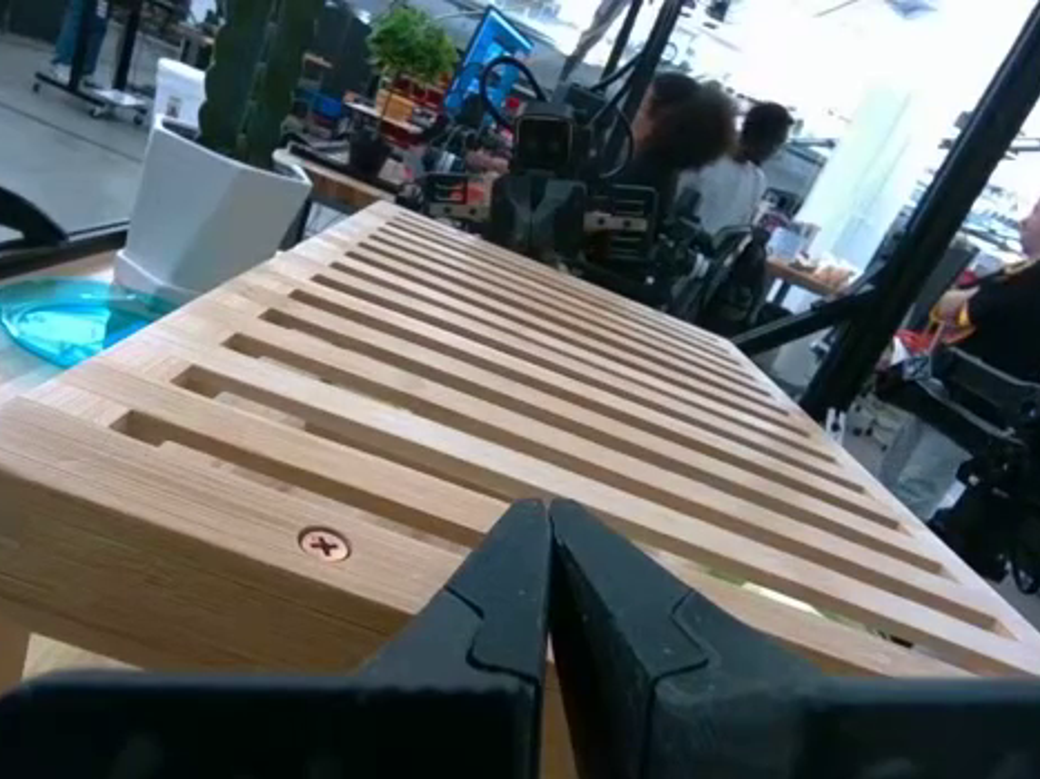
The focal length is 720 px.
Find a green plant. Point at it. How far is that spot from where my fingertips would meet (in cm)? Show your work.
Where the fingertips would meet: at (554, 532), depth ≈ 11.0 cm
Green plant: at (252, 63), depth ≈ 57.5 cm
Ahead = object depth − fingertip depth = 57.5 − 11.0 = 46.5 cm
Right of the fingertips ≈ -19.9 cm
Down from the fingertips ≈ -29.4 cm
Straight-line distance = √(ahead² + right² + down²) = √(46.5² + (-19.9)² + (-29.4)²) = 58.5 cm
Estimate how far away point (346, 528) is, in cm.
12.6
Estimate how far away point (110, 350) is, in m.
0.150
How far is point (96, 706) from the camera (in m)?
0.034
